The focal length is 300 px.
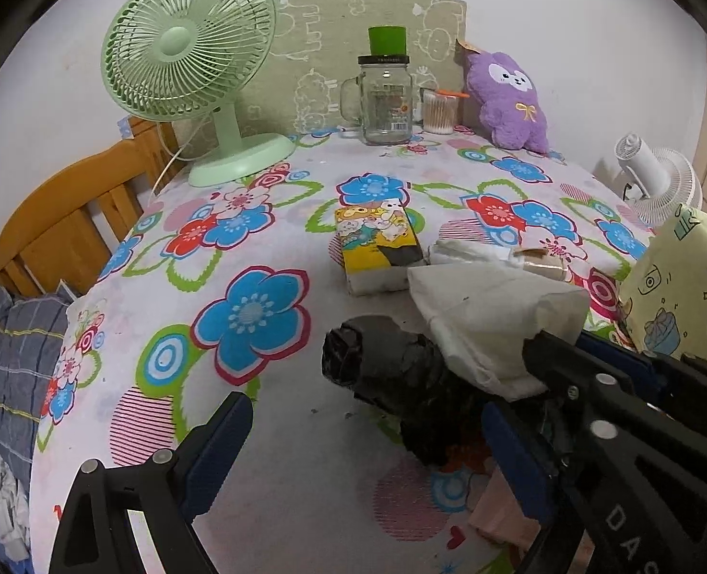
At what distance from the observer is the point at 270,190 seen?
1.023 feet

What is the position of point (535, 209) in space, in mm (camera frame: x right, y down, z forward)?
(183, -83, 253)

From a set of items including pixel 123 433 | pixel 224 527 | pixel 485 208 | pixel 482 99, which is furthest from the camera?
pixel 482 99

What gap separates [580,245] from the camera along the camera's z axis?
210mm

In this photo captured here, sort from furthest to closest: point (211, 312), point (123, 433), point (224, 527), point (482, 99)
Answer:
point (482, 99), point (211, 312), point (123, 433), point (224, 527)

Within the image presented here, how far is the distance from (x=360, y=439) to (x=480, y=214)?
0.215m

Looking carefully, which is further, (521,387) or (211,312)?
(211,312)

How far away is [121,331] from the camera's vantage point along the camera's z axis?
180 mm

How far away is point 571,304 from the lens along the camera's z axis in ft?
0.300

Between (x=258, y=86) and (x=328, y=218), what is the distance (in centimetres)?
37.4

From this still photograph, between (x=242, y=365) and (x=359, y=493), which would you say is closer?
(x=359, y=493)

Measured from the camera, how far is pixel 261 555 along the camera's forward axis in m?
0.081

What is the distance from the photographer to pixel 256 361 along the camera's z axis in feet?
0.508

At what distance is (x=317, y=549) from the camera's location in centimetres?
8.4

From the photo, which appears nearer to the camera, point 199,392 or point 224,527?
point 224,527

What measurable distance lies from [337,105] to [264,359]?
486mm

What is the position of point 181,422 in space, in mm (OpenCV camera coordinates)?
(-95, 71, 129)

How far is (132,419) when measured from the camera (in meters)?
0.128

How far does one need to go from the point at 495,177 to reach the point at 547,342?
285 mm

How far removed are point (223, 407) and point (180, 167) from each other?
547mm

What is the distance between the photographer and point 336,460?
11.4 centimetres

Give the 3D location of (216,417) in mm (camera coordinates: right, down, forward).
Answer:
(-48, 44, 87)

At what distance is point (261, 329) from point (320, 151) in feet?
1.040
